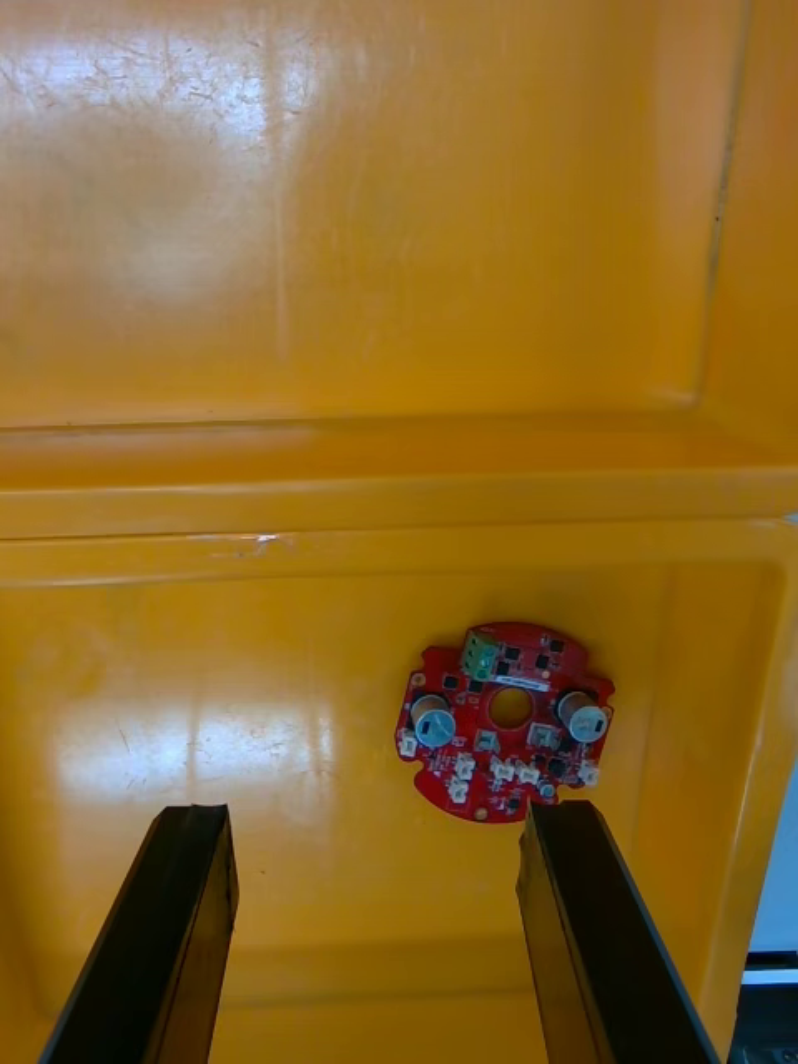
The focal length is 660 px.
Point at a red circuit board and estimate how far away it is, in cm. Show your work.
Position in the image: (481, 770)
Opposite edges: (404, 697), (602, 747)
Size in the image = sqrt((602 - 404)^2 + (747 - 697)^2) = 204 px
Physical size ≈ 8.9 cm
Distance from the camera = focal length * physical size / size in the image = 660 * 8.9 / 204 = 28.8 cm
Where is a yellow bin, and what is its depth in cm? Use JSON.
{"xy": [275, 363], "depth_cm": 23.4}
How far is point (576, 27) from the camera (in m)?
0.205
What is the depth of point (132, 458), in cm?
20.9
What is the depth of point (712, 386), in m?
0.238
